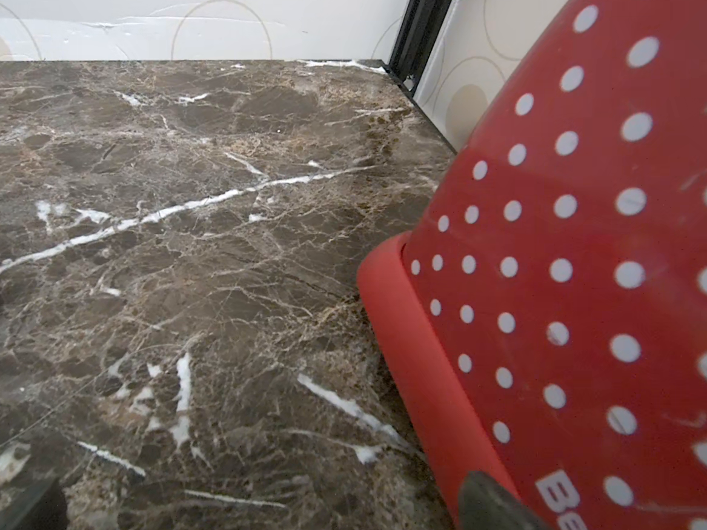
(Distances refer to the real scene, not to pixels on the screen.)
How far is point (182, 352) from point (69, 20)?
1.093ft

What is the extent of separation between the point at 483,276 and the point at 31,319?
19.7 cm

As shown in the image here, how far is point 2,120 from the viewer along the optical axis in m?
0.24

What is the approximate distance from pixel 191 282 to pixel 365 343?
0.10m

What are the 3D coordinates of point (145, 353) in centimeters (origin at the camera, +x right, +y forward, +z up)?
(-9.7, 17.4, -3.9)

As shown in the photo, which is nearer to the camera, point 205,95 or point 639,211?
point 639,211

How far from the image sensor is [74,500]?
132 millimetres

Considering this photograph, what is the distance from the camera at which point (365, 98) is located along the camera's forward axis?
37.7 cm

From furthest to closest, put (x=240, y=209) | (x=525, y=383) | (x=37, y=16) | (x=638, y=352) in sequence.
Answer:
1. (x=37, y=16)
2. (x=240, y=209)
3. (x=525, y=383)
4. (x=638, y=352)

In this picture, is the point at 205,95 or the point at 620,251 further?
the point at 205,95

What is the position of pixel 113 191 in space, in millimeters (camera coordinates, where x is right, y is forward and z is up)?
(-150, 228, 44)

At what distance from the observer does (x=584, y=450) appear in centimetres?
12.7

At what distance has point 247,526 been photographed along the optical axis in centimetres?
14.8

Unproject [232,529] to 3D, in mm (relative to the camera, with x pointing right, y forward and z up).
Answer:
(-46, 146, -92)

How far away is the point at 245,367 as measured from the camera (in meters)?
0.19

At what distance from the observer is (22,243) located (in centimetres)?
18.7

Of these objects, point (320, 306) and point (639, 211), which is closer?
point (639, 211)

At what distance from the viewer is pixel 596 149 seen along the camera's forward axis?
126 millimetres

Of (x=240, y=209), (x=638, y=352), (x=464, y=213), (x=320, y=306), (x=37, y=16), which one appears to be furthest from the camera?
(x=37, y=16)

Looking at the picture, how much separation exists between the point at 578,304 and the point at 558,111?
0.172 ft

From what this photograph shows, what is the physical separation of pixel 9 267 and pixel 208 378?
0.393 ft

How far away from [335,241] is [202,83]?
192 millimetres

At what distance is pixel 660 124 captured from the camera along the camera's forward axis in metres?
0.11
